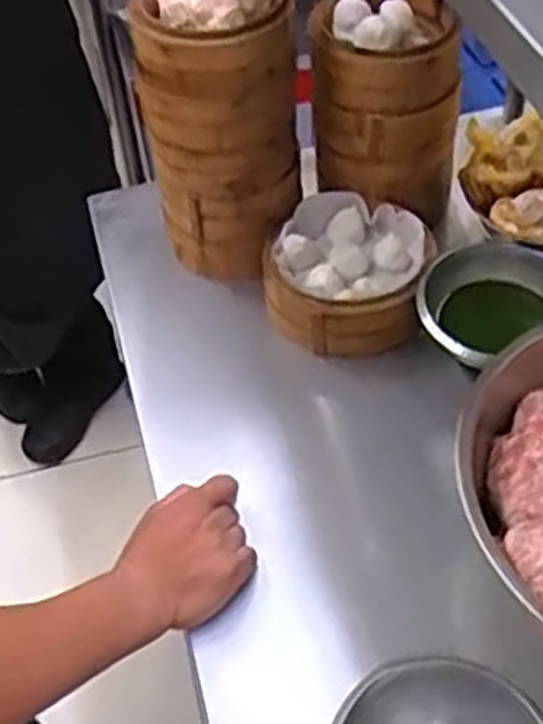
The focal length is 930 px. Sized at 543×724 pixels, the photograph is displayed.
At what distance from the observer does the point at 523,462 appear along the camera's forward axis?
70.4cm

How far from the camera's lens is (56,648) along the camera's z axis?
0.589 m

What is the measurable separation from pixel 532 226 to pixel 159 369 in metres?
0.397

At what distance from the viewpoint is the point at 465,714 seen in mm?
638

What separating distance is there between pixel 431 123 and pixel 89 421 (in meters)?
1.252

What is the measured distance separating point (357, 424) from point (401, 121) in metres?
0.295

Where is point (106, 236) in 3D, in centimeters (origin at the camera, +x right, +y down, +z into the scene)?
(-18.6, -14.2, 105.1)

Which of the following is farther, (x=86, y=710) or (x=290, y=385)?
(x=86, y=710)

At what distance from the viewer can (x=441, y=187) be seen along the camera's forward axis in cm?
100.4

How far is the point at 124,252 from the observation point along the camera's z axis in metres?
1.031

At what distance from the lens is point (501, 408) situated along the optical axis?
0.752 metres

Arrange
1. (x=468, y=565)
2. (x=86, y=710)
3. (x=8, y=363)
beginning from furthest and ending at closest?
(x=8, y=363)
(x=86, y=710)
(x=468, y=565)

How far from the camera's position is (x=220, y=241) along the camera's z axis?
93.5 cm

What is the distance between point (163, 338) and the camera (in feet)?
3.193

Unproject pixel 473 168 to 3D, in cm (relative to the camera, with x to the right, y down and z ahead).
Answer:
(20.1, -19.2, 92.1)

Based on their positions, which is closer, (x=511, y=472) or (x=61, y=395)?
(x=511, y=472)

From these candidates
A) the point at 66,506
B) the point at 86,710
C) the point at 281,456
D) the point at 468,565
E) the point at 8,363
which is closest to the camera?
the point at 468,565

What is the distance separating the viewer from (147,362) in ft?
3.152

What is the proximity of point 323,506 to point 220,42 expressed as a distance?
428 millimetres

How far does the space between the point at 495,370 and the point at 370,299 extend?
175 mm

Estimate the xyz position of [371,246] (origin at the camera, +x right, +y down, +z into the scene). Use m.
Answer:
(0.100, -0.115, 0.926)

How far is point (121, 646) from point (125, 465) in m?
1.279
